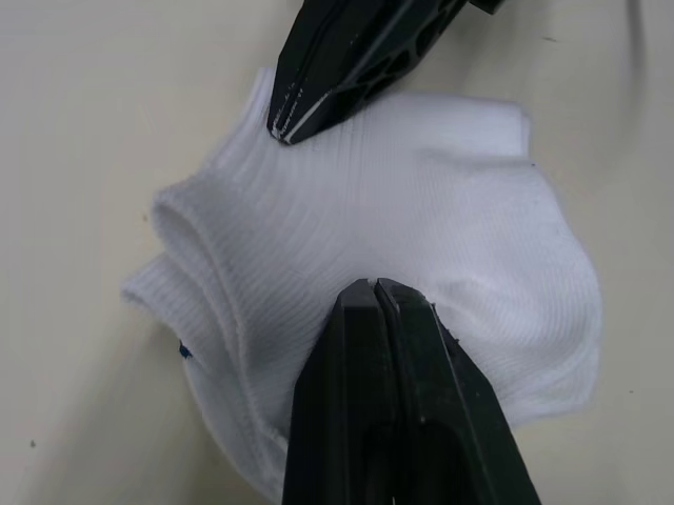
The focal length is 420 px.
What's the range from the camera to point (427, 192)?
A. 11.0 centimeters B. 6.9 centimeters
A
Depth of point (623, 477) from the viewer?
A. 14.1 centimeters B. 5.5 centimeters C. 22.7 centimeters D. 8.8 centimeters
D
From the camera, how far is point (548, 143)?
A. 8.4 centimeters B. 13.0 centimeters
B
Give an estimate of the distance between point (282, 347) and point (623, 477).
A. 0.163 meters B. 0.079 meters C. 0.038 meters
B
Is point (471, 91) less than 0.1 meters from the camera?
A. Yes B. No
B
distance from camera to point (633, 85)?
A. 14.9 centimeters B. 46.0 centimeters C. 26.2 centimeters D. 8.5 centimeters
A
